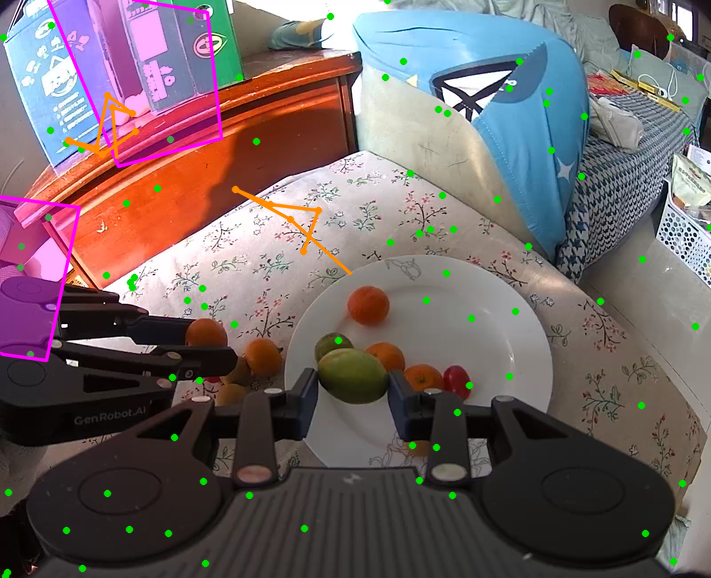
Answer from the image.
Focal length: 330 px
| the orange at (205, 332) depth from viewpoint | 18 centimeters |
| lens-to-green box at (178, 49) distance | 24 centimeters |
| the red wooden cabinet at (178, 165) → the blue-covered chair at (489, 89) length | 35 centimeters |
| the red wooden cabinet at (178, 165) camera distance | 34 centimeters |
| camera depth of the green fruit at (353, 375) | 14 centimeters |
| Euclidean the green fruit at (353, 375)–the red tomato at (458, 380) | 11 centimeters |
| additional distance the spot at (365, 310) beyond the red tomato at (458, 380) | 4 centimeters |
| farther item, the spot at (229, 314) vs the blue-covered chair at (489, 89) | The spot at (229, 314) |
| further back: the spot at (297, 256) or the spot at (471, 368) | The spot at (297, 256) |
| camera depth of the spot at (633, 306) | 62 centimeters |
